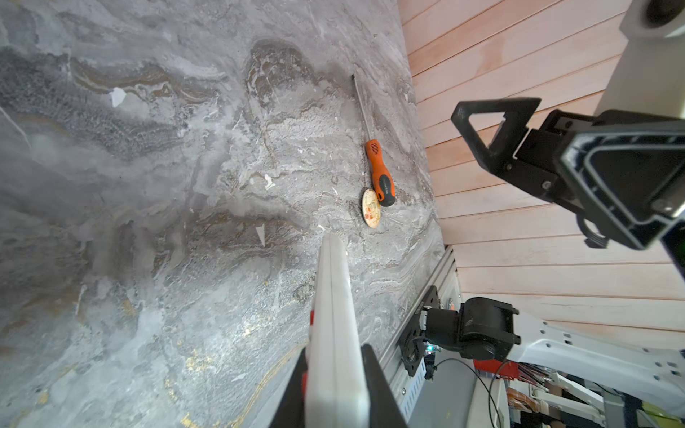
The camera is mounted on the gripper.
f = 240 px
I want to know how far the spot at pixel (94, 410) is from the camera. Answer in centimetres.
12.6
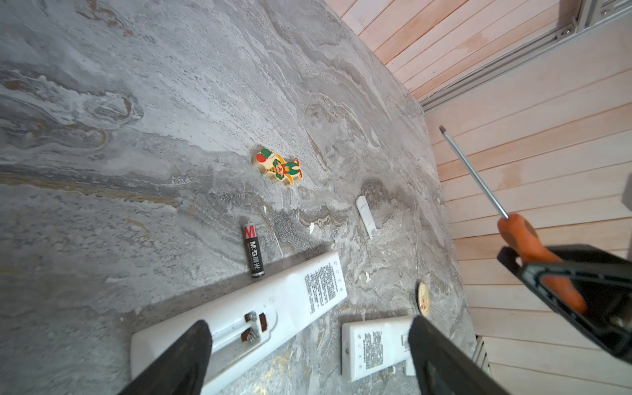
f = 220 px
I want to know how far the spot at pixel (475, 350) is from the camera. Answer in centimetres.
60.5
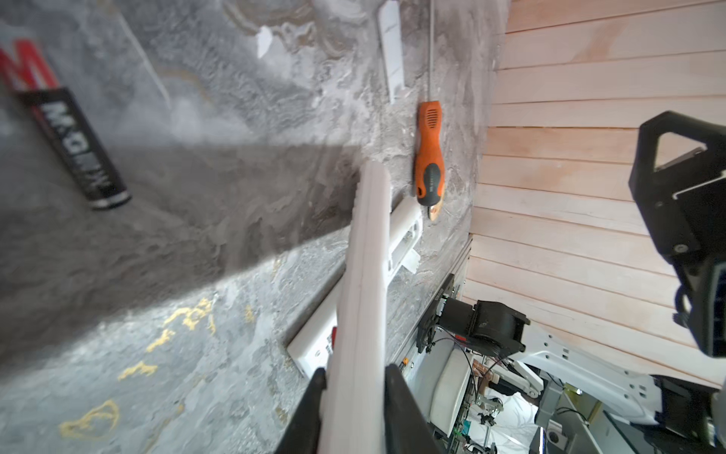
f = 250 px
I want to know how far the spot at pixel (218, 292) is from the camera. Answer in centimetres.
12.2
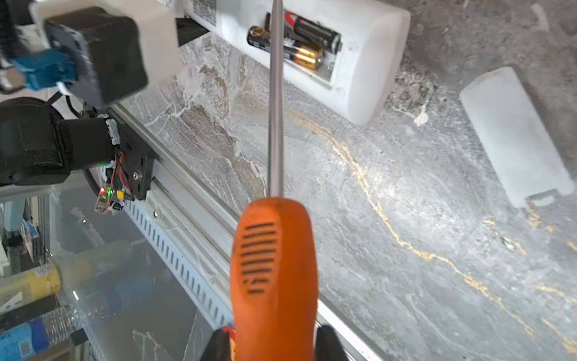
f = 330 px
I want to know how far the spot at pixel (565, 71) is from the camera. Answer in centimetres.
15.1
